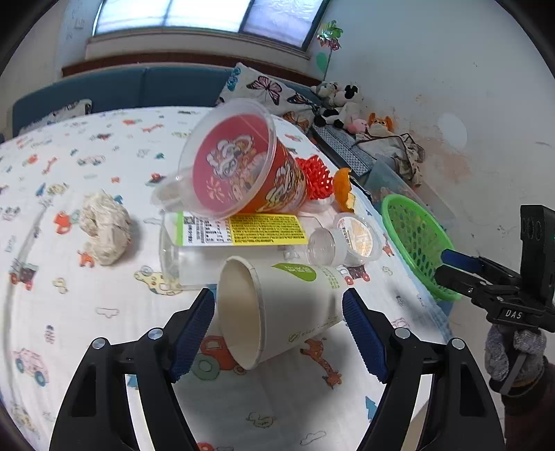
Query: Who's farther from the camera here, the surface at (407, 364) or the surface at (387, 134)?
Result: That would be the surface at (387, 134).
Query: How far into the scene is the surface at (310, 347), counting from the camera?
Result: Estimated at 16.2 cm.
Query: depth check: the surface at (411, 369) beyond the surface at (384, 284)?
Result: No
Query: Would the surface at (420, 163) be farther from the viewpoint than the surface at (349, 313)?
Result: Yes
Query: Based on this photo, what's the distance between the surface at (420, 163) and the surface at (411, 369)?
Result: Estimated: 118.3 cm.
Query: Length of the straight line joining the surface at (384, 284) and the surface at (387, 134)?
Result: Just about 106.2 cm.
